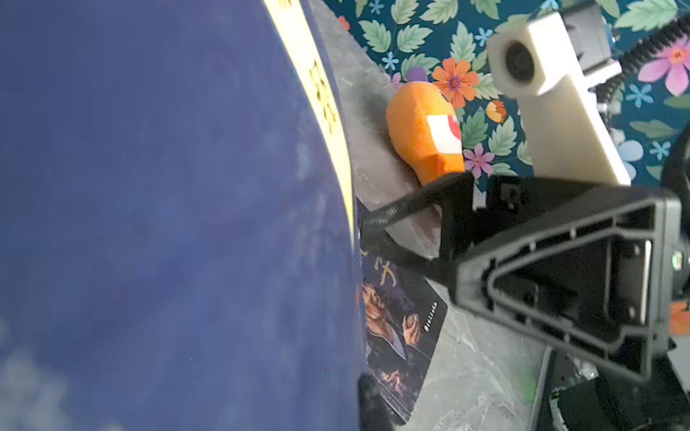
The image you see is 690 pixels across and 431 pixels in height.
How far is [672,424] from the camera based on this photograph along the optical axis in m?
0.444

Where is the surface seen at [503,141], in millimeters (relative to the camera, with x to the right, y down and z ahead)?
(287, -129, 788)

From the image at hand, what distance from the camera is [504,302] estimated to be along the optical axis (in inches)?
6.32

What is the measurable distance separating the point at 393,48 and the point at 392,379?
0.604 metres

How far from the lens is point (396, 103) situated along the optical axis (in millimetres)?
626

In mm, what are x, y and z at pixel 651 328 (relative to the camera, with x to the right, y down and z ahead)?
(110, 37, 165)

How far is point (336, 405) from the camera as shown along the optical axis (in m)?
0.081

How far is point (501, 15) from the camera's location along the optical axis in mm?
707

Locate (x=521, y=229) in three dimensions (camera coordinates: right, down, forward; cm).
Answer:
(6.5, 0.4, 16.4)

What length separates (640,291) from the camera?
0.163 meters

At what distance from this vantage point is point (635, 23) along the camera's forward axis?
623mm

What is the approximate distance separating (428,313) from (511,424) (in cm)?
14.8

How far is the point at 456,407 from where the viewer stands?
0.472 meters

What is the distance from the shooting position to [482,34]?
73.5 centimetres

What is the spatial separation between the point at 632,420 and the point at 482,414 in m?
0.147
